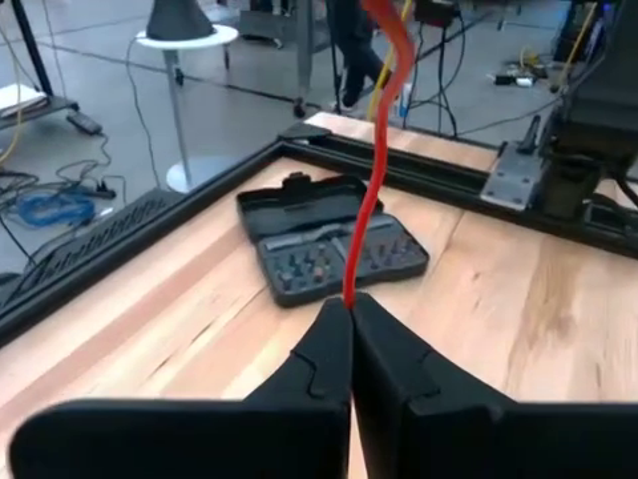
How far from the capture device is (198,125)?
2555mm

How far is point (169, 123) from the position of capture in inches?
101.56

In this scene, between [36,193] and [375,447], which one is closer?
[375,447]

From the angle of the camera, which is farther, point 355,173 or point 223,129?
point 223,129

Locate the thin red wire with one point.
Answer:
(378, 170)

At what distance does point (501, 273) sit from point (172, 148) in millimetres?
2169

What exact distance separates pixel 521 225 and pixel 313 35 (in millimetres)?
2534

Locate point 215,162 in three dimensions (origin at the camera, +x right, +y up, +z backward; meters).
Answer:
(-0.517, 0.383, -2.149)

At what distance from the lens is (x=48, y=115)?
2.558m

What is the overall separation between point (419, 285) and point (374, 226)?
0.262ft

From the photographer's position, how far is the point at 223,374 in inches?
13.12

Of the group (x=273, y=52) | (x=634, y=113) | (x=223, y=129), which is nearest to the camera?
(x=634, y=113)

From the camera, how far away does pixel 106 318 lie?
1.228 ft

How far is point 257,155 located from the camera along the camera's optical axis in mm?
591

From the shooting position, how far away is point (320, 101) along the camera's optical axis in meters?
2.816

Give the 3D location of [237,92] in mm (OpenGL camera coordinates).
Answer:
(-576, 1031, -3013)

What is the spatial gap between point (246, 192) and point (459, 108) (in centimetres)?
257.5

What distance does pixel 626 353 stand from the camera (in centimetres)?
36.1
